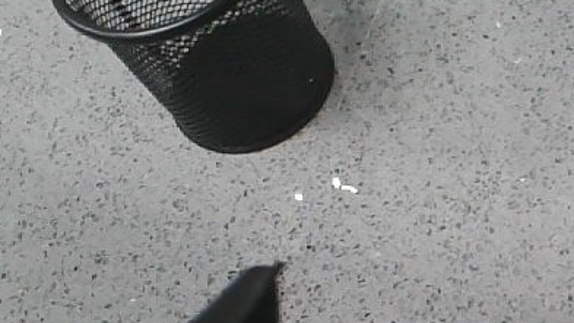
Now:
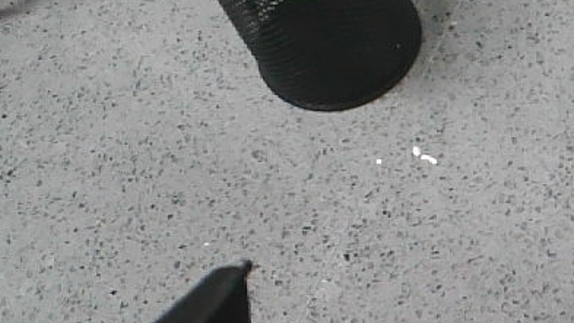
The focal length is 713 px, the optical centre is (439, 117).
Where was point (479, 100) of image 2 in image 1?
[395, 124]
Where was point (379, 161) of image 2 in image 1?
[300, 196]
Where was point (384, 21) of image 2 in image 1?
[289, 58]
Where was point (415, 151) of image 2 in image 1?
[335, 182]
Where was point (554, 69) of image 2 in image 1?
[464, 87]
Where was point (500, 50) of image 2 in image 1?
[411, 74]
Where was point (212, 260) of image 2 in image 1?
[139, 316]
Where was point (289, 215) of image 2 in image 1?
[214, 261]
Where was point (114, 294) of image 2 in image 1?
out of view
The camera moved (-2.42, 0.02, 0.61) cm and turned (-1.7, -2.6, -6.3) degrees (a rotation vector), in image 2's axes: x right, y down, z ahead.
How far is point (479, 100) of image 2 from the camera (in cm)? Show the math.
In image 1: (395, 124)
Lens distortion: small
With the camera's turn undone = (395, 124) rotated by (1.7, 2.6, 6.3) degrees = (428, 100)
Disparity in x = 428 - 479 = -51 px
Pixels from centre = 428 - 439 = -11 px
Depth = (focal length · move right - pixels from centre · move ahead) / disparity = (713 · (-2.42) - (-11) · 0.61) / (-51) = (-1725.46 - (-6.71)) / (-51) = -1718.75 / (-51) = 33.7 cm
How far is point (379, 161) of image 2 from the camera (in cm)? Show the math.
In image 1: (300, 196)
Lens distortion: small
With the camera's turn undone = (300, 196) rotated by (1.7, 2.6, 6.3) degrees = (327, 160)
Disparity in x = 327 - 379 = -52 px
Pixels from centre = 327 - 439 = -112 px
Depth = (focal length · move right - pixels from centre · move ahead) / disparity = (713 · (-2.42) - (-112) · 0.61) / (-52) = (-1725.46 - (-68.32)) / (-52) = -1657.14 / (-52) = 31.9 cm
